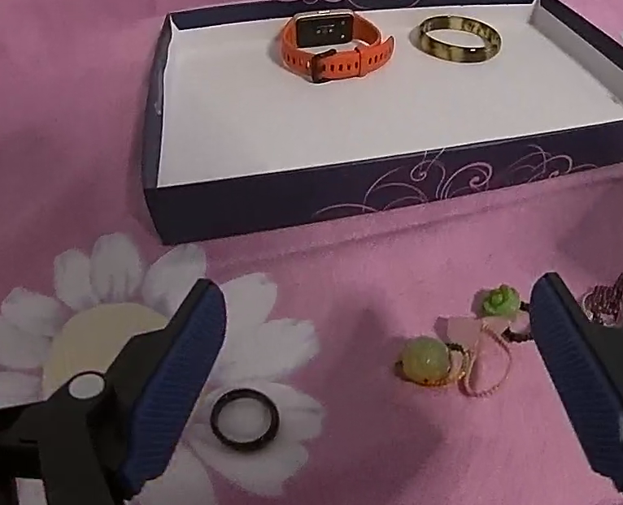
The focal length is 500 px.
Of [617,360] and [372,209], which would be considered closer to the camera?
[617,360]

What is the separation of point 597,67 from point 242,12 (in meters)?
0.257

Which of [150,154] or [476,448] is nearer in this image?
[476,448]

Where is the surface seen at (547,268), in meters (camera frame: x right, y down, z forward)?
(0.098, 0.010, 0.195)

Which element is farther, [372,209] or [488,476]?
[372,209]

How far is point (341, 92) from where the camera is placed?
284 mm

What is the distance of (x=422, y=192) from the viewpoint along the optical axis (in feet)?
0.710

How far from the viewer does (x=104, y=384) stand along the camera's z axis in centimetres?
8.2

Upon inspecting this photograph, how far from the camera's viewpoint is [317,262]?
0.668 feet

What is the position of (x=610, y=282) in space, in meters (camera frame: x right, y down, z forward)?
(0.125, 0.018, 0.186)

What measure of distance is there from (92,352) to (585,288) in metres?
0.196

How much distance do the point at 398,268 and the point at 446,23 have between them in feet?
0.776

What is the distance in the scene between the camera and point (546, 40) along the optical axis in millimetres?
334

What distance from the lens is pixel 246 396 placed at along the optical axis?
16.5 cm

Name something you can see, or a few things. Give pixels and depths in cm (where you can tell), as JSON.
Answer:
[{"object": "black ring", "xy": [247, 418]}, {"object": "dark blue box lid", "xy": [422, 189], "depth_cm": 21.4}, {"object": "orange watch", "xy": [337, 45]}, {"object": "mottled bangle", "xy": [459, 39]}]

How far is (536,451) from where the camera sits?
0.144 metres

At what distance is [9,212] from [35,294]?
0.200 ft

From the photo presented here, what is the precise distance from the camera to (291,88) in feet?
0.945
